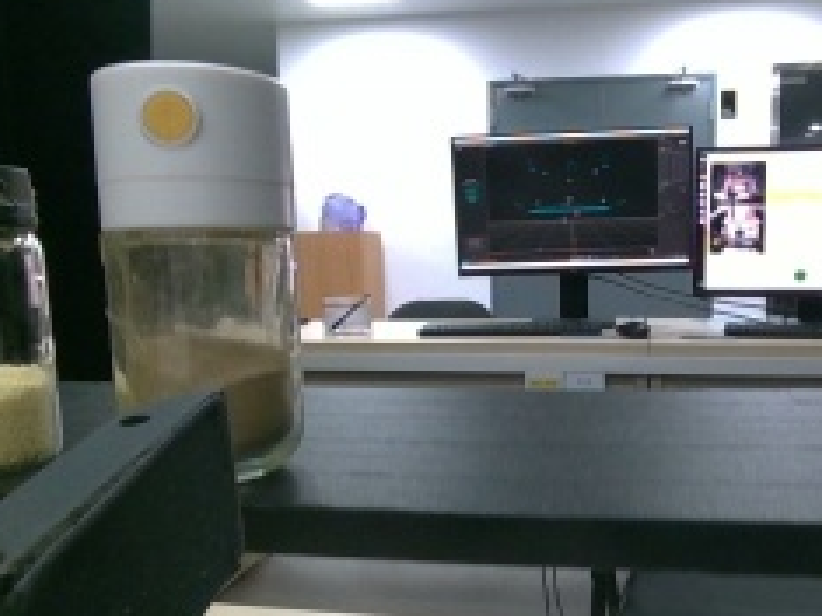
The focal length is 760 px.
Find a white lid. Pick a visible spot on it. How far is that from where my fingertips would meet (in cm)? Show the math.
Where the fingertips would meet: at (586, 409), depth ≈ 11.2 cm
White lid: at (190, 117), depth ≈ 21.8 cm
Forward = object depth - fingertip depth = 21.8 - 11.2 = 10.6 cm
Right of the fingertips ≈ -10.6 cm
Down from the fingertips ≈ -7.8 cm
Straight-line distance = √(forward² + right² + down²) = √(10.6² + (-10.6)² + (-7.8)²) = 16.9 cm
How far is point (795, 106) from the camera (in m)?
4.307
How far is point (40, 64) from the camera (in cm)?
137.7
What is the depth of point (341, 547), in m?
0.224
